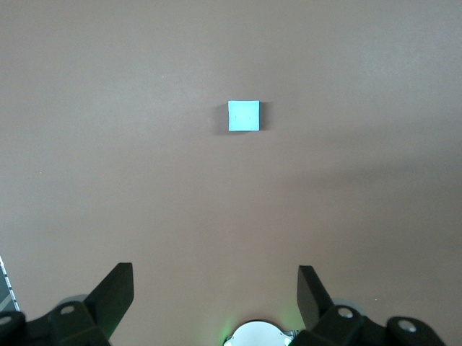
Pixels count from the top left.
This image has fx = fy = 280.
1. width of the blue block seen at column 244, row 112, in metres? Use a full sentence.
The estimated width of the blue block seen at column 244, row 112 is 0.060 metres.
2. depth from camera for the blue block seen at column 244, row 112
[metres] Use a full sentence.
The camera's distance to the blue block seen at column 244, row 112 comes out to 0.564 metres.
